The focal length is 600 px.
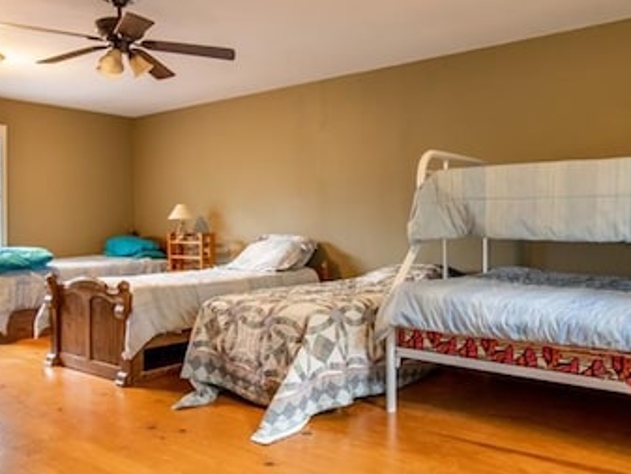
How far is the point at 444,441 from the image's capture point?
2.93 m

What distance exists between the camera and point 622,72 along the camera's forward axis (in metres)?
3.75

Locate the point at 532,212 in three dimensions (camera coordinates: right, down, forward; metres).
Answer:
(1.12, -0.13, 3.03)

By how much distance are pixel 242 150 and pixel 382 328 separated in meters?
3.27

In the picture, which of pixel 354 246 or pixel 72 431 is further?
pixel 354 246

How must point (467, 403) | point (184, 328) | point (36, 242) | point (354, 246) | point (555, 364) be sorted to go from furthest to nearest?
point (36, 242)
point (354, 246)
point (184, 328)
point (467, 403)
point (555, 364)

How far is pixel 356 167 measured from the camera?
5160 millimetres

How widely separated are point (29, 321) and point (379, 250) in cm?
321

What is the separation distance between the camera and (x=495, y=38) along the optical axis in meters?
4.16

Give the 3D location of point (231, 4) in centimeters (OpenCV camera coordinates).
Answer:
(-49, -137, 357)

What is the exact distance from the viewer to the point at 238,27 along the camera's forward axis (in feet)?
13.0

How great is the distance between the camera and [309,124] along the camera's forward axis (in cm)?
550

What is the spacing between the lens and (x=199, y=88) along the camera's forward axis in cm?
579

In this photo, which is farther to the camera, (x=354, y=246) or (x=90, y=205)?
(x=90, y=205)

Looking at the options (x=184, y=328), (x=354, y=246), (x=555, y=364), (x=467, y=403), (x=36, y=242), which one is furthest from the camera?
(x=36, y=242)

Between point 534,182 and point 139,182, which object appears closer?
point 534,182

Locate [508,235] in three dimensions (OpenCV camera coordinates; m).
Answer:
(1.02, -0.01, 3.11)

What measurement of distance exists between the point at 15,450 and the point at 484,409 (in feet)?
7.96

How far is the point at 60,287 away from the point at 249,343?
1.82 meters

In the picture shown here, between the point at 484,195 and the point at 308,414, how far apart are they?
1.50 meters

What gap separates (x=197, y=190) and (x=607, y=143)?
4.18 m

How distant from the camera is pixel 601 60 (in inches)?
151

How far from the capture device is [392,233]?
4.95 metres
